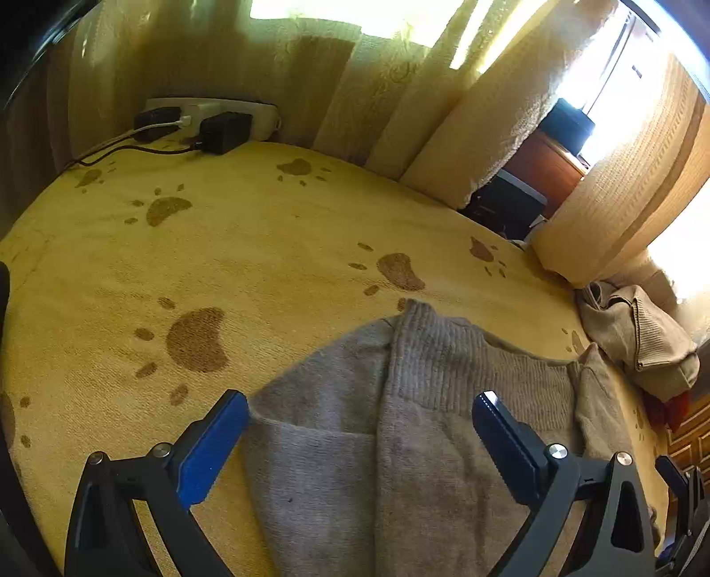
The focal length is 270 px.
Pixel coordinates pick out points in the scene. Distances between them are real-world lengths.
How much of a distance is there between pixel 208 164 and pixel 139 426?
0.863ft

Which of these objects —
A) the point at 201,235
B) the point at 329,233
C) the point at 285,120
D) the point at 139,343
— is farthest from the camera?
the point at 285,120

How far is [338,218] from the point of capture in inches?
9.27

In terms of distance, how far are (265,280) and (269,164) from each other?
17.0 centimetres

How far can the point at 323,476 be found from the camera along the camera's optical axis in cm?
10.5

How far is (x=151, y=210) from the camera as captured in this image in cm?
17.5

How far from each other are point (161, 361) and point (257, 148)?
280 mm

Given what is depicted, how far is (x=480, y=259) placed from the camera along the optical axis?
26.4cm

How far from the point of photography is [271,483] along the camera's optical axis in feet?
0.32

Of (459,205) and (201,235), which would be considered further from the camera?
(459,205)

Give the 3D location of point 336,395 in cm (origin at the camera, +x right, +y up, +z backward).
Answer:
(-1.0, -4.1, -13.2)

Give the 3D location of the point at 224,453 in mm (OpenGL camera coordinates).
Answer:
(-48, -51, -81)

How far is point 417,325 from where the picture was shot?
0.17m

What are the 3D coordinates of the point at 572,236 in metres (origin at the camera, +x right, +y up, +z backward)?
(0.249, 0.088, -0.236)

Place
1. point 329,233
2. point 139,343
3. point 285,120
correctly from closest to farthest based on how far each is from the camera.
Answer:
point 139,343 → point 329,233 → point 285,120

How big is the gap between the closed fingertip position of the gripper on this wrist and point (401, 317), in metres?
0.06

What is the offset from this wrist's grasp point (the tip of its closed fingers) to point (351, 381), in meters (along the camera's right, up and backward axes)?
(-0.003, -0.001, -0.009)

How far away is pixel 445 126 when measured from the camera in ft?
0.73

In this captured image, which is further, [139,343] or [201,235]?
[201,235]

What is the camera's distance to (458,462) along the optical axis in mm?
121

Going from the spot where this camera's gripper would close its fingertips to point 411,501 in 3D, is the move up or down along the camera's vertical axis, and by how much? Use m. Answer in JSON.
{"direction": "down", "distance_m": 0.053}

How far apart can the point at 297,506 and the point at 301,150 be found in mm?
355

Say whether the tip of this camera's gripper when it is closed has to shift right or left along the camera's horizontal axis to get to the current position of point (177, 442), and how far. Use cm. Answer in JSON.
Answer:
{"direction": "left", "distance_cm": 5.7}

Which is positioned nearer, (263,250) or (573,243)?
(263,250)

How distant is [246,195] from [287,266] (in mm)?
96

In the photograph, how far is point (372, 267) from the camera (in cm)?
21.1

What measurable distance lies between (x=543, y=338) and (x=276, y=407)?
250 millimetres
